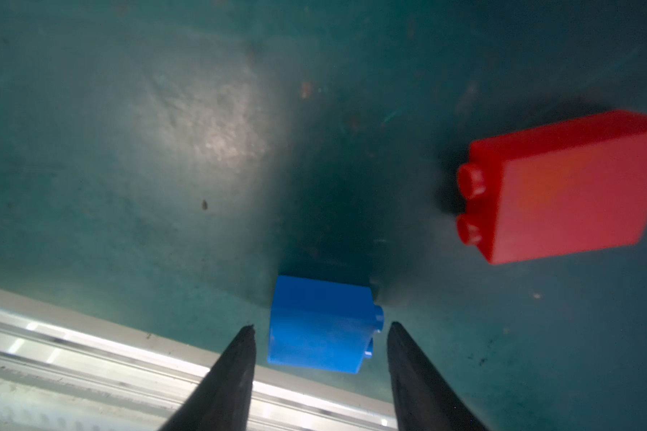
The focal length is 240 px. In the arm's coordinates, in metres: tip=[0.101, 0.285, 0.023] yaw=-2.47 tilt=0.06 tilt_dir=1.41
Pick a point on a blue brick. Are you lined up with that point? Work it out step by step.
Blue brick: pixel (317, 337)
Spot straight below the gripper: (314, 347)
Gap right in the picture ~ 0.001 m
Gap up in the picture ~ 0.006 m
Picture right, in the arm's axes = (cos(yaw), sin(yaw)) = (cos(-2.47), sin(-2.47)) = (-0.783, -0.622)
Picture up, in the arm's axes = (-sin(yaw), cos(yaw)) = (0.622, -0.783)
Move = gap right * picture right + gap up * picture up = 0.001 * (-0.783, -0.622) + 0.006 * (0.622, -0.783) = (0.003, -0.005) m
Goal = tip + move = (0.101, 0.285) + (0.003, -0.005) = (0.104, 0.280) m
Distance to move = sqrt(0.003**2 + (-0.005)**2) = 0.006 m
Lined up (within 0.02 m)? 0.006 < 0.02, so yes
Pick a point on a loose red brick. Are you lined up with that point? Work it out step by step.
Loose red brick: pixel (568, 191)
Spot straight below the gripper: (314, 347)
Gap right in the picture ~ 0.068 m
Gap up in the picture ~ 0.062 m
Picture right, in the arm's axes = (cos(yaw), sin(yaw)) = (cos(-2.47), sin(-2.47)) = (-0.783, -0.622)
Picture up, in the arm's axes = (-sin(yaw), cos(yaw)) = (0.622, -0.783)
Move = gap right * picture right + gap up * picture up = 0.068 * (-0.783, -0.622) + 0.062 * (0.622, -0.783) = (-0.015, -0.091) m
Goal = tip + move = (0.101, 0.285) + (-0.015, -0.091) = (0.086, 0.194) m
Distance to move = sqrt((-0.015)**2 + (-0.091)**2) = 0.092 m
Lined up (within 0.02 m)? 0.092 >= 0.02, so no
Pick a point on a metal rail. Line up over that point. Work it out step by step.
Metal rail: pixel (80, 359)
Spot straight below the gripper: (314, 347)
Gap right in the picture ~ -0.126 m
Gap up in the picture ~ -0.040 m
Picture right, in the arm's axes = (cos(yaw), sin(yaw)) = (cos(-2.47), sin(-2.47)) = (-0.783, -0.622)
Picture up, in the arm's axes = (-sin(yaw), cos(yaw)) = (0.622, -0.783)
Move = gap right * picture right + gap up * picture up = -0.126 * (-0.783, -0.622) + (-0.040) * (0.622, -0.783) = (0.074, 0.110) m
Goal = tip + move = (0.101, 0.285) + (0.074, 0.110) = (0.175, 0.395) m
Distance to move = sqrt(0.074**2 + 0.110**2) = 0.133 m
Already lined up (within 0.02 m)? 0.133 >= 0.02, so no
